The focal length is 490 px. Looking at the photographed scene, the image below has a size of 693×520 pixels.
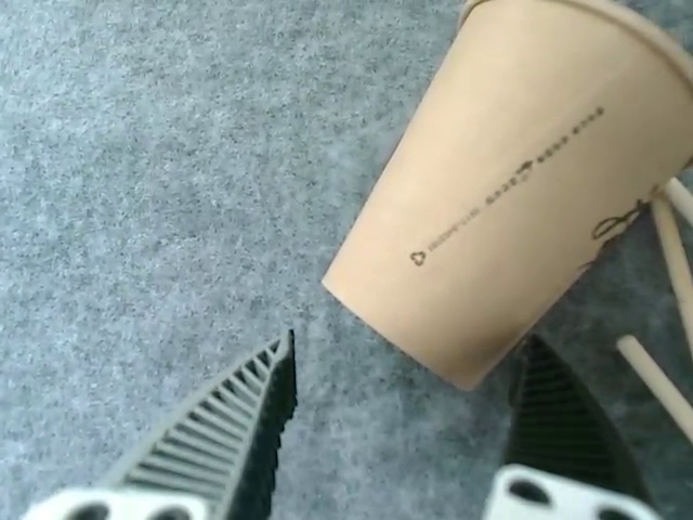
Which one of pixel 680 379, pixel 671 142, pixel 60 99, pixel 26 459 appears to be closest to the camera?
pixel 671 142

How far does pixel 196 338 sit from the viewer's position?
0.601 ft

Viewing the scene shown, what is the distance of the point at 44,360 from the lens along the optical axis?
19.7cm

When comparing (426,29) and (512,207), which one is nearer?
(512,207)

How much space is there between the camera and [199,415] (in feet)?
0.317

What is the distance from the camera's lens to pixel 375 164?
0.182 meters

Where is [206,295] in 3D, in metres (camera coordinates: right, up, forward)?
(-0.053, -0.012, 0.187)

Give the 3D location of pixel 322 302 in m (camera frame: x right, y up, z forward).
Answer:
(-0.008, -0.014, 0.174)

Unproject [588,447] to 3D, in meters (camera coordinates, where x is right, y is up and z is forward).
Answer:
(0.041, -0.031, 0.083)

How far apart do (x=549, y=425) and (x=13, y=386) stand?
7.98 inches

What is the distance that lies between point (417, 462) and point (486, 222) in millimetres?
84

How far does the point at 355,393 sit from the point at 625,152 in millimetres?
106

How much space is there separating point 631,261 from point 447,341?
0.075 metres

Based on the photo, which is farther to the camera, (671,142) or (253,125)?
(253,125)

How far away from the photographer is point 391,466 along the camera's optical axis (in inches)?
6.13

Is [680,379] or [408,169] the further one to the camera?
[680,379]

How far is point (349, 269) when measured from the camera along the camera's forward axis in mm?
129

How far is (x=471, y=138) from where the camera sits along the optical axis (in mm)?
113

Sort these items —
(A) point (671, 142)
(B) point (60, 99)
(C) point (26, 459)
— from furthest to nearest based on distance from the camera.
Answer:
(B) point (60, 99) > (C) point (26, 459) > (A) point (671, 142)

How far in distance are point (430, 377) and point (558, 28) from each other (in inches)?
4.12

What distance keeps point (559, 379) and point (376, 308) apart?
0.044 metres

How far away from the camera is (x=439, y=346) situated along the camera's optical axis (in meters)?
0.120

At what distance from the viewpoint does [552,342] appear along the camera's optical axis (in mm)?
153
